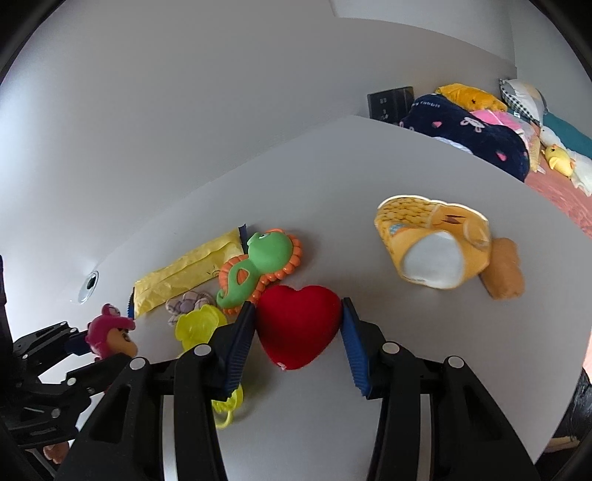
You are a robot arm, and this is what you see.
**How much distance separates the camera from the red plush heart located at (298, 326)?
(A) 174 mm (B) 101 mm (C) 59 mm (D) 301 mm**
B

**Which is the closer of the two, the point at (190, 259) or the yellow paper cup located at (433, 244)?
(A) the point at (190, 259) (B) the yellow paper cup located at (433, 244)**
B

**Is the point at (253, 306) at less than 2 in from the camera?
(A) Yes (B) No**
B

